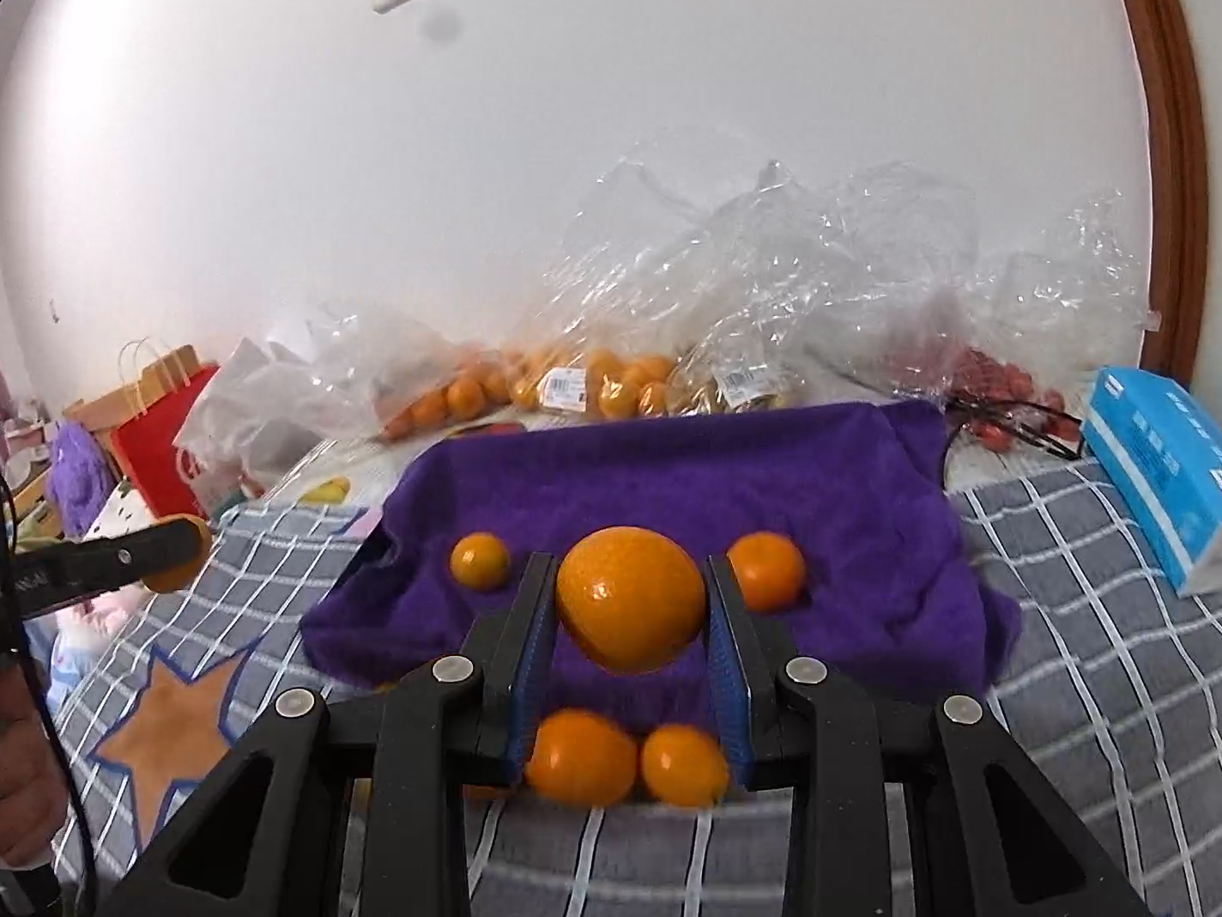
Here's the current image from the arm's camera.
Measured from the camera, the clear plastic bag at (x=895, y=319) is 32 centimeters away.
